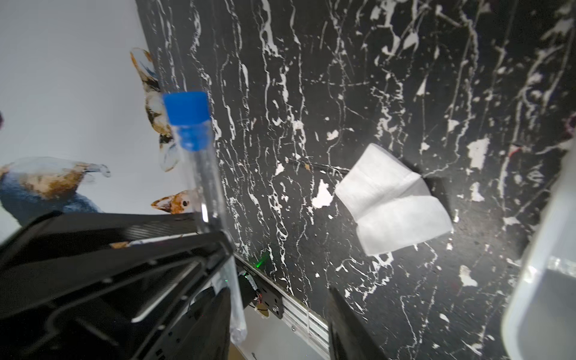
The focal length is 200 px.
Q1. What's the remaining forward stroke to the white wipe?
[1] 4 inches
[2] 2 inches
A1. 1

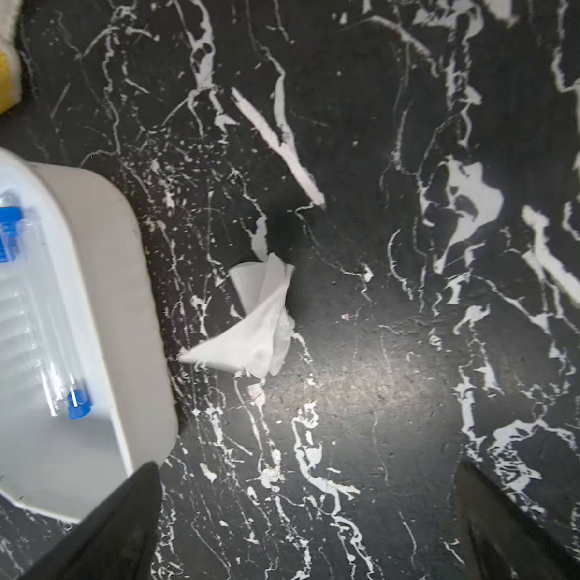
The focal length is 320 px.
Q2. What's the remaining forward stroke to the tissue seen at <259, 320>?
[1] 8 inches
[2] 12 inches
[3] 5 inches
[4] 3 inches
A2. 3

